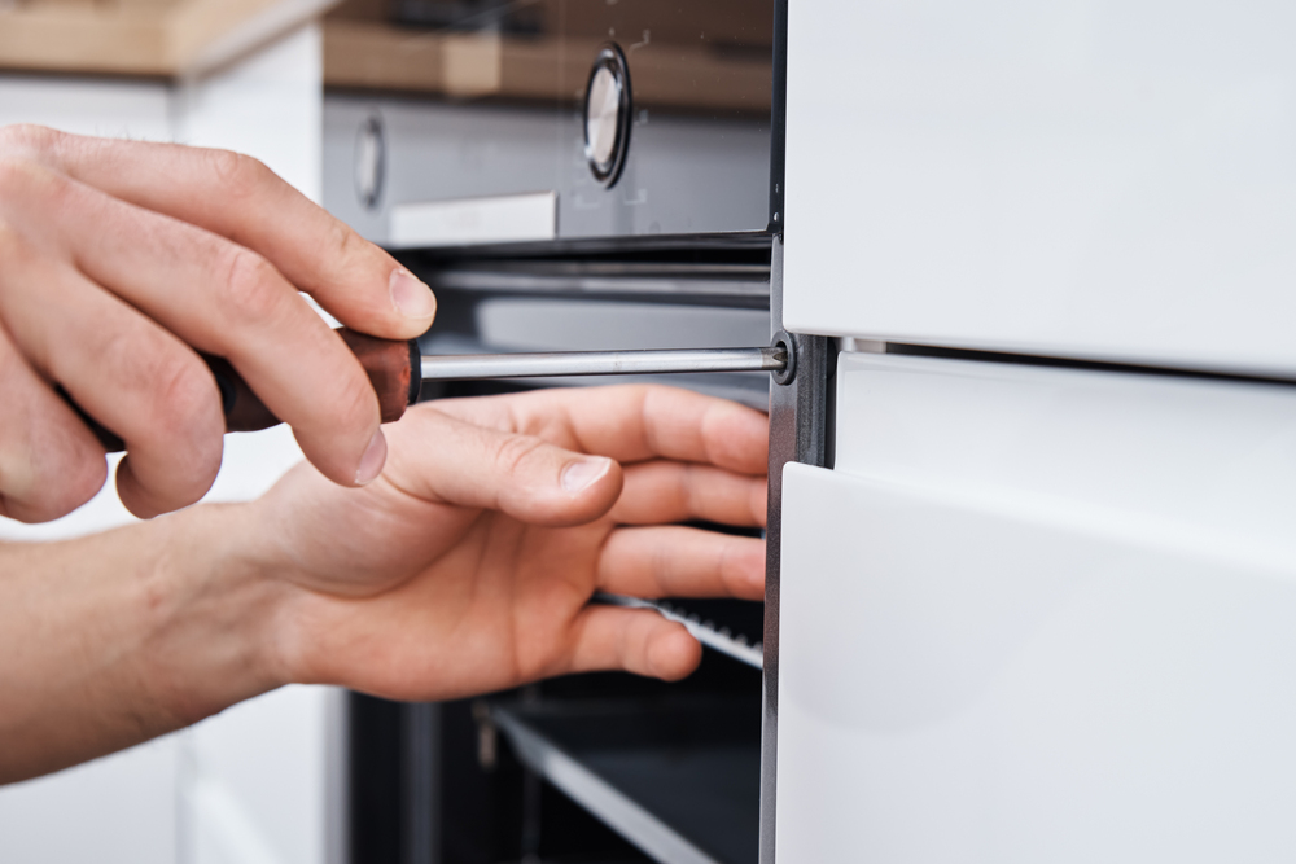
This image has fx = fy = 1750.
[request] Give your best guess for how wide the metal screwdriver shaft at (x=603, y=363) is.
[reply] The metal screwdriver shaft at (x=603, y=363): about 6mm.
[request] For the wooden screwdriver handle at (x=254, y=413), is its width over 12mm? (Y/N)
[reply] Y.
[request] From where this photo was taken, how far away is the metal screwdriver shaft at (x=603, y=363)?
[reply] I'd say 498mm.
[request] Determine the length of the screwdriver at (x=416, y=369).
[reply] Roughly 196mm.
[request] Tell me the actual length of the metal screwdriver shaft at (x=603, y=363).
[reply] Roughly 104mm.
